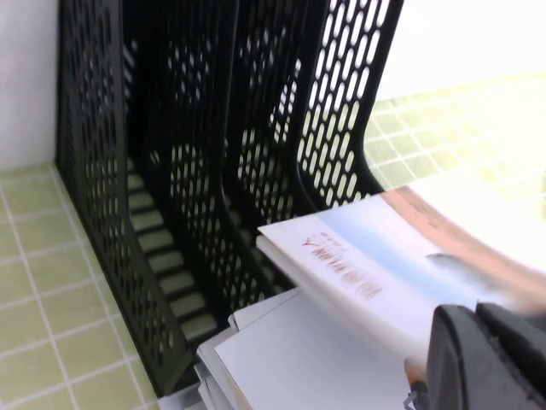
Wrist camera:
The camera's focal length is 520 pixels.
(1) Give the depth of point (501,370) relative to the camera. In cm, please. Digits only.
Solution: 8.6
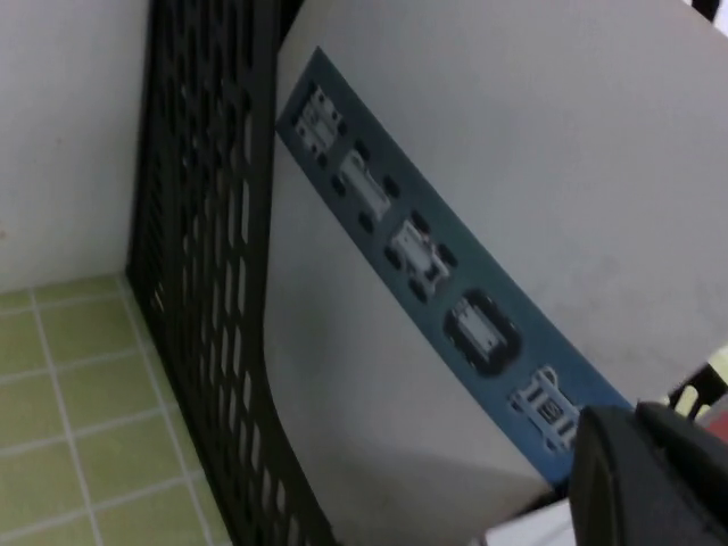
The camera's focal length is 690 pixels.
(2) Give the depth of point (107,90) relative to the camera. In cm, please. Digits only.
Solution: 37.6
